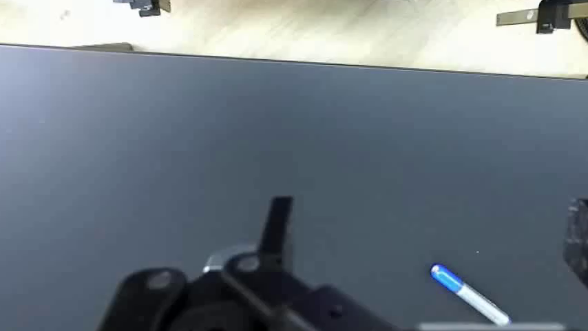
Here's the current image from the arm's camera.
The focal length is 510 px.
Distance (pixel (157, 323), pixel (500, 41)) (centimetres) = 137.3
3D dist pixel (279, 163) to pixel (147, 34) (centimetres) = 81.5
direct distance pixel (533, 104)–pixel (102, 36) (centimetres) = 100.4
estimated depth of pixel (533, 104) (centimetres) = 56.0
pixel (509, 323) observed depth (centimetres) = 63.0
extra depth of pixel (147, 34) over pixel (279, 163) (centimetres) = 68.0
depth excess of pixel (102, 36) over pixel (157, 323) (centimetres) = 112.3
